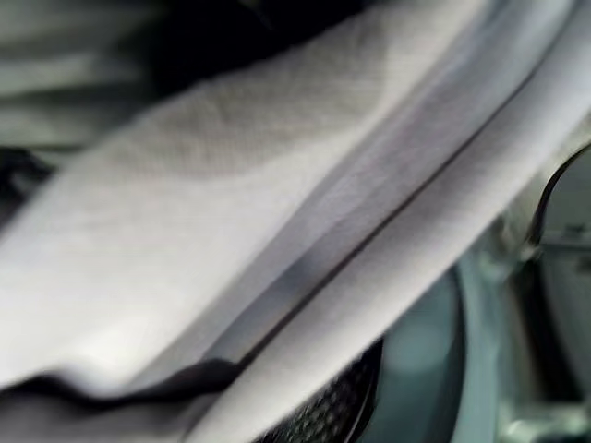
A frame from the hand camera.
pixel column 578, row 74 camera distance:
6.8 centimetres.
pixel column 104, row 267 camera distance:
8.0 centimetres.
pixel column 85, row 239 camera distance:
7.6 centimetres.
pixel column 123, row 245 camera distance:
8.0 centimetres.
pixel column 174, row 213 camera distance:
8.1 centimetres.
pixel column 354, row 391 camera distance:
16.6 centimetres.
